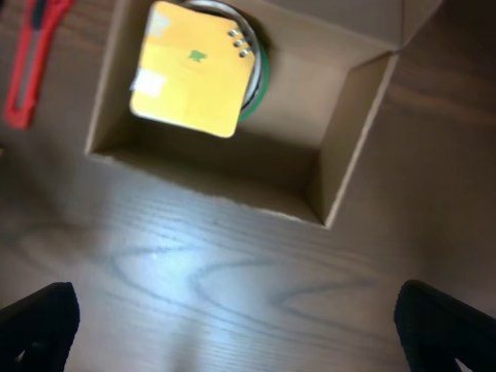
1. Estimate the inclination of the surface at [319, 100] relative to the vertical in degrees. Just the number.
90
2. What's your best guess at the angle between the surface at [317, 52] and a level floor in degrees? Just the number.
87
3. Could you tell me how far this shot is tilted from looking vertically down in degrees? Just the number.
12
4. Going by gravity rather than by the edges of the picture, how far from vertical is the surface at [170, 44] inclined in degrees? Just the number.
83
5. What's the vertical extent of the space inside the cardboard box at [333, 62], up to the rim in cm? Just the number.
10.0
